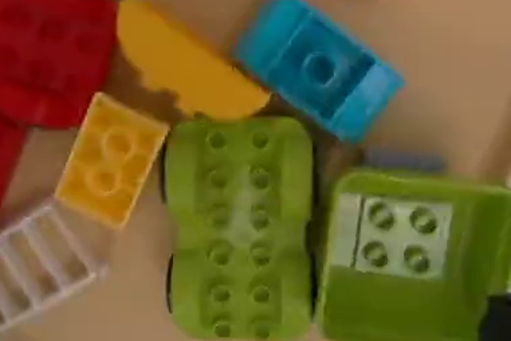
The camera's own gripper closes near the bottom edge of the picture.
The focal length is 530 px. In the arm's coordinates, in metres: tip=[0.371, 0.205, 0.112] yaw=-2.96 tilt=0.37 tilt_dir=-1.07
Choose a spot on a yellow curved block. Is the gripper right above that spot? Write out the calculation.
Yellow curved block: pixel (172, 62)
Where the gripper would land: (263, 193)
Offset right in the picture ≈ -0.034 m
Offset up in the picture ≈ 0.050 m
Picture right, in the arm's axes = (cos(yaw), sin(yaw)) = (cos(-2.96), sin(-2.96)) = (-0.984, -0.181)
Picture up, in the arm's axes = (-sin(yaw), cos(yaw)) = (0.181, -0.984)
Move = offset right × picture right + offset up × picture up = -0.034 × (-0.984, -0.181) + 0.050 × (0.181, -0.984) = (0.043, -0.043) m
Target = tip + move = (0.371, 0.205) + (0.043, -0.043) = (0.414, 0.162) m
Length of the move = √(0.043² + (-0.043)²) = 0.061 m
Lined up (within 0.02 m)? 0.061 ≥ 0.02, so no
